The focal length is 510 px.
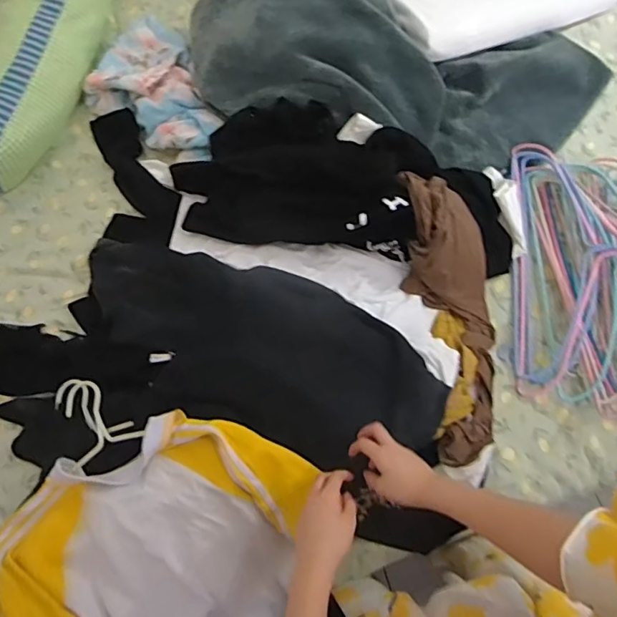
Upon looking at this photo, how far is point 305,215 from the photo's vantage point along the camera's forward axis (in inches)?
35.42

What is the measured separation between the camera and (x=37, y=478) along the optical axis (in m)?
0.845

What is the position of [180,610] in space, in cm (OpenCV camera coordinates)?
(-19.2, 45.4, 75.9)

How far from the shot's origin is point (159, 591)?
0.756 metres

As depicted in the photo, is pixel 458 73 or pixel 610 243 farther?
pixel 458 73

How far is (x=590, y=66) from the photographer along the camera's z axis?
107.3cm

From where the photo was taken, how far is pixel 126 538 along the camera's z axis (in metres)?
0.754

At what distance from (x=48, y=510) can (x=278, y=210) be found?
0.618 m

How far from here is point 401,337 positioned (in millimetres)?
803

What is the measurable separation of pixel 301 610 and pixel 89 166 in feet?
2.922

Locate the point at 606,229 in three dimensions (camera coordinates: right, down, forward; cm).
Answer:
(54.4, -14.4, 92.3)

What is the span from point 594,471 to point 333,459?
465 millimetres

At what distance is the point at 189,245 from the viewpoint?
93.0 centimetres

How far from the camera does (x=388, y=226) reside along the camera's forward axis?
0.891 metres

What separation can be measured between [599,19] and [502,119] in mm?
400

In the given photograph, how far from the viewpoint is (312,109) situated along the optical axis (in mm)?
887

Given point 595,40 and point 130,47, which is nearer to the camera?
point 130,47

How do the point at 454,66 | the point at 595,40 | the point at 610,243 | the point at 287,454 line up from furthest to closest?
the point at 595,40, the point at 454,66, the point at 610,243, the point at 287,454

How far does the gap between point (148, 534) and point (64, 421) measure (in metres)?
0.242

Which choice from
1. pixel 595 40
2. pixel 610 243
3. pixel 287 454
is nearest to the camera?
pixel 287 454

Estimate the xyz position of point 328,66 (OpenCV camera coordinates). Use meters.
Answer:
(0.034, -0.416, 0.869)

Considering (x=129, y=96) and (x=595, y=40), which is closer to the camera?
(x=129, y=96)

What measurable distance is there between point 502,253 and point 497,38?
1.913ft
